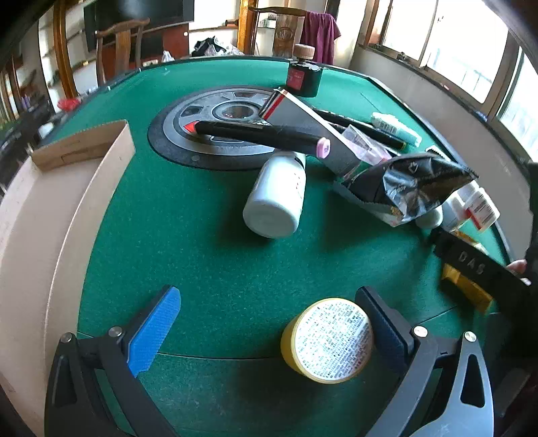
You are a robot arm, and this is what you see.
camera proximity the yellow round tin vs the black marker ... The yellow round tin
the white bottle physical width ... 0.032 metres
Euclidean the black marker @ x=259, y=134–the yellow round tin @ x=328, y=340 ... 0.154 metres
